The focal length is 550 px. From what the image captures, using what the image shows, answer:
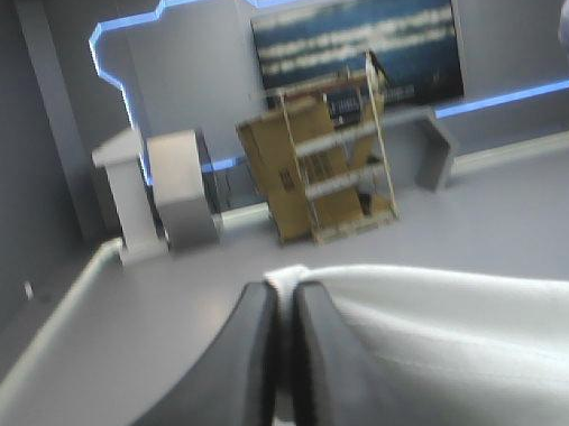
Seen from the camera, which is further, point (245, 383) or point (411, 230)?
point (411, 230)

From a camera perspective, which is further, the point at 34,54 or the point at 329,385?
the point at 34,54

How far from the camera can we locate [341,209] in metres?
4.294

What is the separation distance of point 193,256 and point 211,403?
473.6cm

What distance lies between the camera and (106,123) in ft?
19.321

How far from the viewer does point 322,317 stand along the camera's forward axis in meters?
0.098

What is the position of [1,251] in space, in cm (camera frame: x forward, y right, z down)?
(418.3, -209.9, 28.3)

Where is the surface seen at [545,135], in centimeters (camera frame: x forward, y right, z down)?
(584.3, 274.7, -82.5)

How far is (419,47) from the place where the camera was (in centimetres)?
567.8

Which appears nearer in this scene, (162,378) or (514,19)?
(162,378)

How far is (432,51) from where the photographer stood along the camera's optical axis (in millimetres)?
5693

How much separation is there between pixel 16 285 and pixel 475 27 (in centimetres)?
493.3

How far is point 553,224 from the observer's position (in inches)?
141.13

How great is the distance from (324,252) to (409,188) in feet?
4.977

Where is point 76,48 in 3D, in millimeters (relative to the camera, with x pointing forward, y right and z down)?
(5775, -2188, -1737)

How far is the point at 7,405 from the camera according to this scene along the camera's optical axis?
2995mm

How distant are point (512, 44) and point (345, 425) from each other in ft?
21.045

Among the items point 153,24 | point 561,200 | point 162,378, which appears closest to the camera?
point 162,378

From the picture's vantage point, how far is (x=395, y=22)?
5628 mm

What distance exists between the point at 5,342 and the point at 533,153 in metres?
4.832

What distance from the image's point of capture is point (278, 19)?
18.012ft

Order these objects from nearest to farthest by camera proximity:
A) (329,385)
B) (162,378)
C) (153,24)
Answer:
1. (329,385)
2. (162,378)
3. (153,24)

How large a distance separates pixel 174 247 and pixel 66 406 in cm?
215.2
